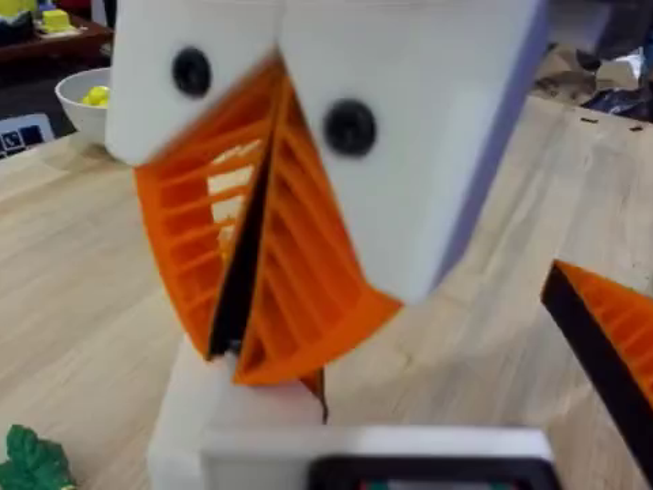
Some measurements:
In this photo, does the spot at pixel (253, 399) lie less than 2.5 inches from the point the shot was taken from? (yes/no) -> No.
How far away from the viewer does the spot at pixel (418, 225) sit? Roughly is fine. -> 4 inches.
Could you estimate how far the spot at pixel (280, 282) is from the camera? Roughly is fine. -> 5 inches.
